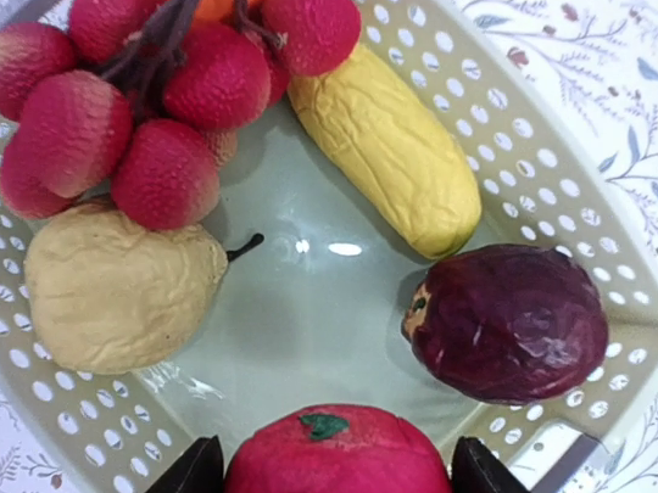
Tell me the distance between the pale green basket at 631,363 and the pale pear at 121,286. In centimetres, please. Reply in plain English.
Approximately 20.0 cm.
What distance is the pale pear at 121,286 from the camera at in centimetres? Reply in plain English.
Roughly 12.4 cm.
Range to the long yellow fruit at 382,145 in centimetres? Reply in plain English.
16.5 cm.
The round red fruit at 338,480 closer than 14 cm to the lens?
Yes
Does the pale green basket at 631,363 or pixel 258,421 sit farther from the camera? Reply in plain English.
The farther one is pixel 258,421.
